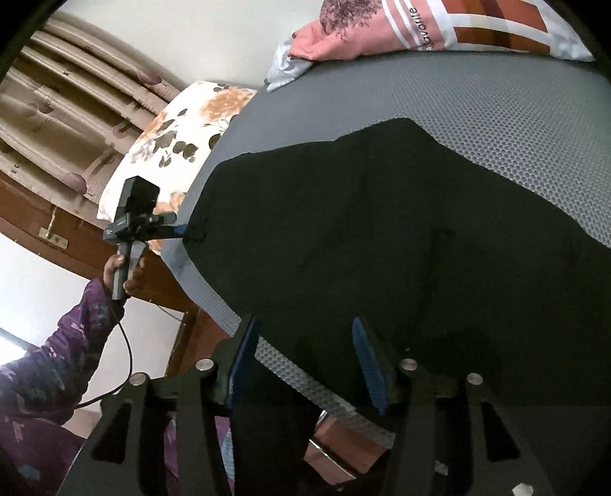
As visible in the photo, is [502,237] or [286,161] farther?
[286,161]

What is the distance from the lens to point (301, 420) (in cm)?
23.0

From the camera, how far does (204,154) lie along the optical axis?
57.3cm

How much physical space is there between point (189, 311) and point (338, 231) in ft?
4.161

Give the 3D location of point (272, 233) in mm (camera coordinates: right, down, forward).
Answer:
(-36, -29, 260)

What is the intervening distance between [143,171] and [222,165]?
43.6 cm

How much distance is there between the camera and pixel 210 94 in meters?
0.627

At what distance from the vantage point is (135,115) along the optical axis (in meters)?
0.660

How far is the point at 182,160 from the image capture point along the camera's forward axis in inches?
22.39

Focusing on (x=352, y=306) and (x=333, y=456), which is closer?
(x=352, y=306)

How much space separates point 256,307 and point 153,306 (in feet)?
3.954

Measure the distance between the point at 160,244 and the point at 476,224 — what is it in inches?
26.93

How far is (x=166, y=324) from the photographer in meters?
1.173

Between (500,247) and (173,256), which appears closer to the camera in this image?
(500,247)

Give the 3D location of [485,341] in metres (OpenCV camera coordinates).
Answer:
(0.115, 0.053, 0.111)

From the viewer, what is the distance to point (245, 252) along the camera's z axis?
275 millimetres

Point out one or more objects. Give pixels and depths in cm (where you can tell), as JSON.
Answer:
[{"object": "pants", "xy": [382, 237], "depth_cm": 18.3}, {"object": "mattress", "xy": [515, 114]}, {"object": "floral pillow", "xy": [172, 152], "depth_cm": 57.1}, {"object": "brown curtain", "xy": [68, 114]}]

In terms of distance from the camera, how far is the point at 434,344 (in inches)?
5.18
